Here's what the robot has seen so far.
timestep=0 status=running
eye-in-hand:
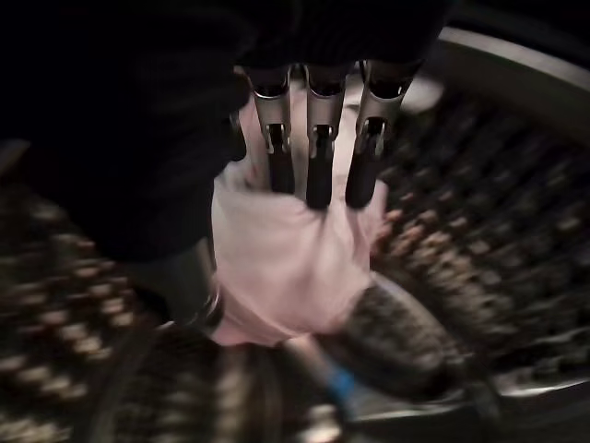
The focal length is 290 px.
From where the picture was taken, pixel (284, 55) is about 2.6 in away.
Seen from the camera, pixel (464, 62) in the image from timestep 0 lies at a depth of 6.7 in.
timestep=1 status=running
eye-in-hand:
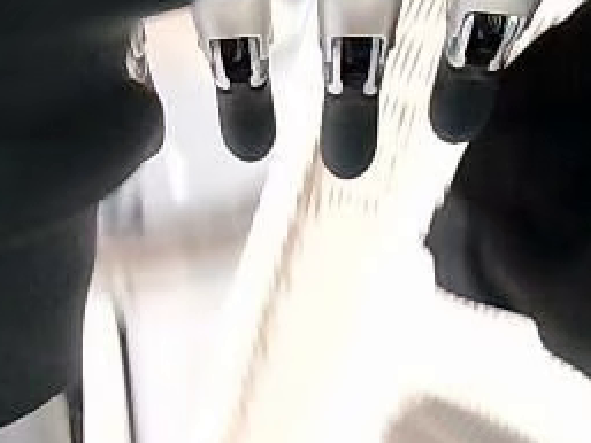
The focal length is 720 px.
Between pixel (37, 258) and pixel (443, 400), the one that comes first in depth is pixel (37, 258).
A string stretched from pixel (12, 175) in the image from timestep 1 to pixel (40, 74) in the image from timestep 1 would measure 0.3 in.
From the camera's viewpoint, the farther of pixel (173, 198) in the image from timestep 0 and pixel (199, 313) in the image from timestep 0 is pixel (199, 313) in the image from timestep 0.
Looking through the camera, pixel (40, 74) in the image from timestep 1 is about 2.2 in away.
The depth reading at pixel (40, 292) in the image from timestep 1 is 2.6 in.
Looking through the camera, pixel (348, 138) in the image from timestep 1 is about 6.9 in away.
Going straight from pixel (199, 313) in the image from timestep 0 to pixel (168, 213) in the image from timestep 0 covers 1.7 in.
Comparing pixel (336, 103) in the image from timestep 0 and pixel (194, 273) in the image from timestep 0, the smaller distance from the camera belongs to pixel (194, 273) in the image from timestep 0.
